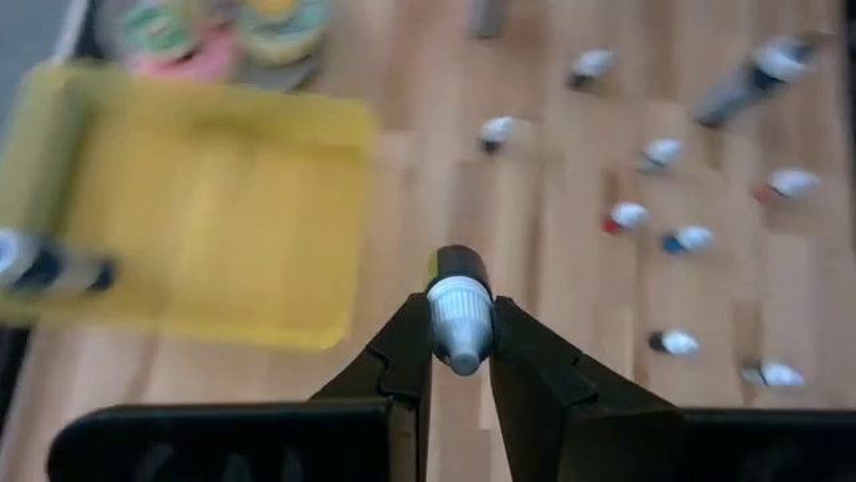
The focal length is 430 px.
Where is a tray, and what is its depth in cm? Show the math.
Location: (206, 178)
Endpoints: (167, 331), (193, 84)
Apparent size = sqrt((193 - 167)^2 + (331 - 84)^2) = 248 px
Physical size: about 19.4 cm
Distance from the camera = focal length * physical size / apparent size = 430 * 19.4 / 248 = 33.6 cm
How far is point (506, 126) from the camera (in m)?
0.368
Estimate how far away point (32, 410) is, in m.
0.325
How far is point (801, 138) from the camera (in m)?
0.438
